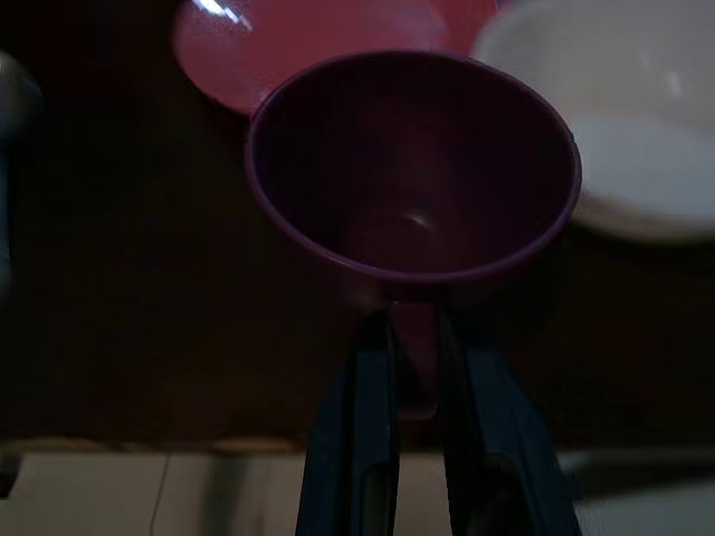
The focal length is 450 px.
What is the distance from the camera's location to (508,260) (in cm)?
9.0

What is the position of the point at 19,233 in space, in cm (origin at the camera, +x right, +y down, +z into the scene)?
(-16.8, -1.4, 22.4)

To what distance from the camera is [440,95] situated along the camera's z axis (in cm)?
14.3

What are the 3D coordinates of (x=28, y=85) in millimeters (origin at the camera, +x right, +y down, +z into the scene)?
(-203, -109, 280)

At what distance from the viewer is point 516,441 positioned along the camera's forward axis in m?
0.066

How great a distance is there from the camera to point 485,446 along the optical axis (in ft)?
0.213

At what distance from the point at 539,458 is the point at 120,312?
185 millimetres

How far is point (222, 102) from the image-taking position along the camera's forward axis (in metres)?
0.241

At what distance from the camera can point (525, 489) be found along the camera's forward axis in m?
0.061

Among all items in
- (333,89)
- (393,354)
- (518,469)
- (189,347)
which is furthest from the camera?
(189,347)

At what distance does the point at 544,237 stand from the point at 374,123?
0.254ft

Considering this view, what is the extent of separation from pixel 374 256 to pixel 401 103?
0.171 feet

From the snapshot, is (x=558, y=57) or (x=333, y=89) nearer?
(x=333, y=89)

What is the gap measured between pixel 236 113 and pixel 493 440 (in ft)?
0.731

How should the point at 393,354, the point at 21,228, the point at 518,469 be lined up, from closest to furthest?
1. the point at 518,469
2. the point at 393,354
3. the point at 21,228

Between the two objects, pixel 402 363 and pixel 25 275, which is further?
pixel 25 275

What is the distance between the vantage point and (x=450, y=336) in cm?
8.8

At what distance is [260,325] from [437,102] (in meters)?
0.110

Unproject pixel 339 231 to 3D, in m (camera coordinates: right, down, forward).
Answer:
(-0.006, -0.011, 0.162)

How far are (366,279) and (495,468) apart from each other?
42mm

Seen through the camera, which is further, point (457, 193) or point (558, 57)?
point (558, 57)

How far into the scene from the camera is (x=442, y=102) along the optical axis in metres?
0.145

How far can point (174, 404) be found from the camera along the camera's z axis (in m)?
0.172
